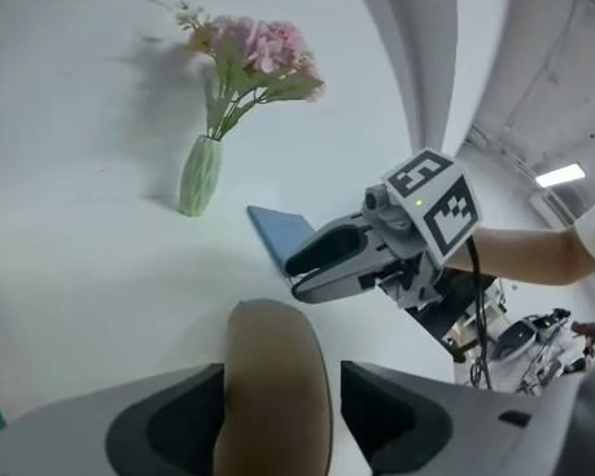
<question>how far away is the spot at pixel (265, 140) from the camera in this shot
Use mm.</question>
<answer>Roughly 397 millimetres.</answer>
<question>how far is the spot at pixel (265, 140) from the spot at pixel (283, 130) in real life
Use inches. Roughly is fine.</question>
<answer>Best guess: 2 inches.</answer>
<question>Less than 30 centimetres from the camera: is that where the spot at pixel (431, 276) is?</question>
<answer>yes</answer>
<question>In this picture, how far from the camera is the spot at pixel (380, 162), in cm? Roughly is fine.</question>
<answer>Depth: 96 centimetres.</answer>
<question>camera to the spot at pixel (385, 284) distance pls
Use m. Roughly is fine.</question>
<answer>Roughly 0.21 metres from the viewpoint.</answer>
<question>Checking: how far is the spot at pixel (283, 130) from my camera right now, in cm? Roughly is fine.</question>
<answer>41 centimetres, roughly.</answer>
